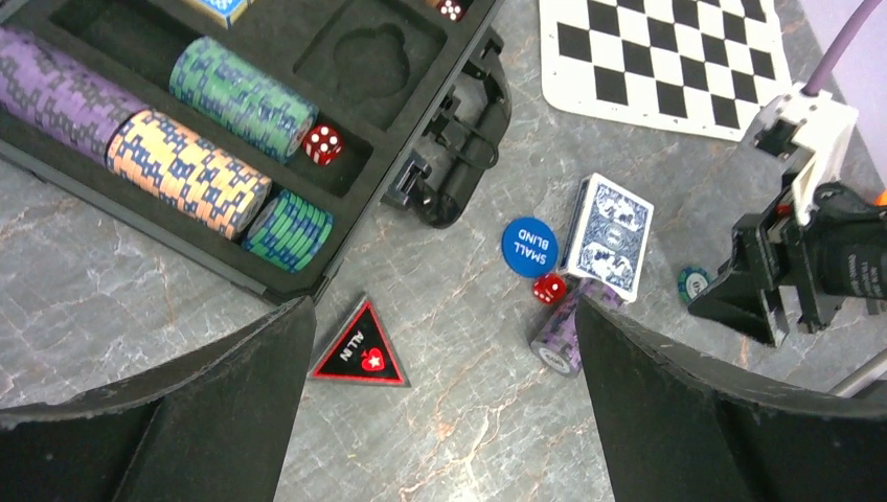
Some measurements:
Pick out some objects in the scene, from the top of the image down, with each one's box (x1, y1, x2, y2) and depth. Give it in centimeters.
- black white checkered board: [540, 0, 791, 141], 47.6 cm
- purple poker chip stack: [0, 27, 150, 165], 20.8 cm
- green poker chip stack: [168, 37, 318, 163], 23.4 cm
- orange poker chip stack: [106, 110, 272, 239], 22.0 cm
- red die: [302, 124, 342, 165], 27.0 cm
- deck of cards: [559, 174, 654, 302], 36.2 cm
- green poker chip stack: [242, 190, 334, 273], 23.5 cm
- blue round dealer button: [502, 216, 559, 278], 35.5 cm
- red die: [532, 273, 566, 304], 34.0 cm
- purple poker chip stack: [530, 279, 624, 378], 31.0 cm
- black triangular all-in button: [311, 295, 410, 387], 29.3 cm

